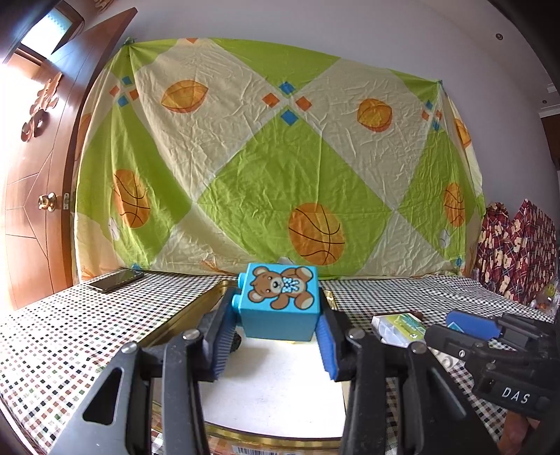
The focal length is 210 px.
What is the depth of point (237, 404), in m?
0.148
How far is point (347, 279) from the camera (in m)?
0.577
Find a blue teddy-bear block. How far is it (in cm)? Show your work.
Pixel: (277, 305)
Edges: (233, 298), (319, 304)
Size in the image = √((319 - 233)² + (304 - 298)²) = 86 px
Actual size ≈ 4.3 cm
Distance from the camera = focal length × actual size / size in the image = 210 × 4.3 / 86 = 10.5 cm
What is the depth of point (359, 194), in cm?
53.5
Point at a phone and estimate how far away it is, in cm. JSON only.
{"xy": [109, 283], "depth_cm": 38.1}
